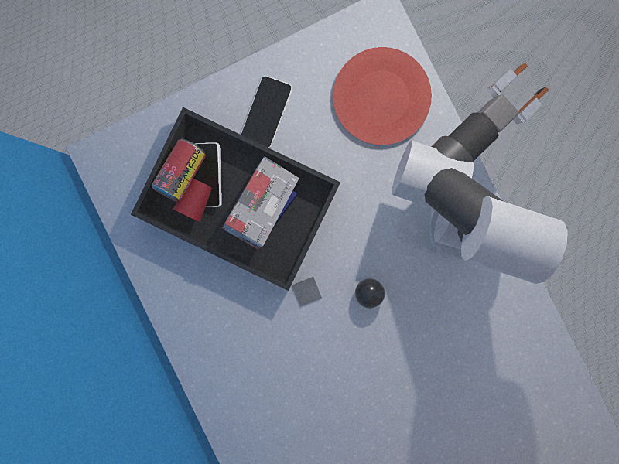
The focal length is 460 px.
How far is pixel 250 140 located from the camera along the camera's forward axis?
991mm

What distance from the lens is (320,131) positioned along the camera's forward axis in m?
1.06

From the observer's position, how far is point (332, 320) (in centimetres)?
105.6

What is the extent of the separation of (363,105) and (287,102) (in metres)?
0.18

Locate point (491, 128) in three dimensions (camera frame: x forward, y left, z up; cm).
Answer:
(84.3, -33.6, 19.0)

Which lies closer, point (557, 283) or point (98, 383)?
point (98, 383)

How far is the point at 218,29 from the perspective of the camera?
2.00 m

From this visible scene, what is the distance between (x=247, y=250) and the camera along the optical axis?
1059 millimetres

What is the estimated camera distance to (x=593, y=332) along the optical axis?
1952 mm

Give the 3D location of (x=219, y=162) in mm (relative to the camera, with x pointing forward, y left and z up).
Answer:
(1019, 201, 156)

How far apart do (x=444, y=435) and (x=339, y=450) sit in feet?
0.80

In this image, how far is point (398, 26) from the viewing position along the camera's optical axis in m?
1.07

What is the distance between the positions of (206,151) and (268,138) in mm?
145

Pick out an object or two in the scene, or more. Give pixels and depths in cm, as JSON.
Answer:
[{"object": "ball", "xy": [370, 293], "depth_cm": 99.0}, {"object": "phone", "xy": [211, 172], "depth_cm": 102.7}, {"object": "box", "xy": [261, 203], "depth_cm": 95.7}, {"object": "tile", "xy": [306, 291], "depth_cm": 105.4}]

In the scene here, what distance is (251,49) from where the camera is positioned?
6.543 ft

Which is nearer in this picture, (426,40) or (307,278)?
(307,278)

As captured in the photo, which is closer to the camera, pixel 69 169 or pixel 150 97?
pixel 69 169

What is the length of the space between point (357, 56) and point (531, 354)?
79.2 cm
